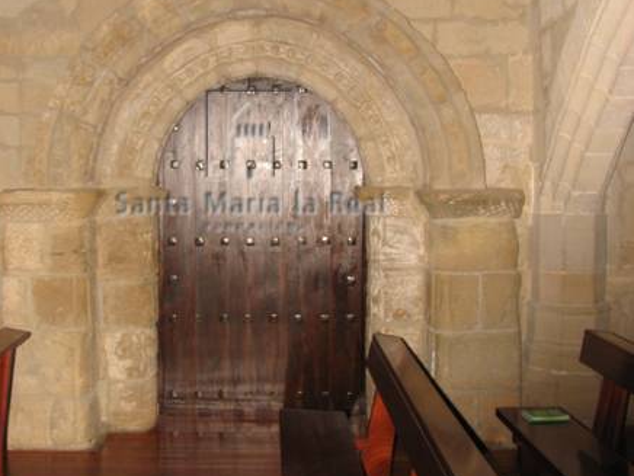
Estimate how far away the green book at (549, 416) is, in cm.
282.0
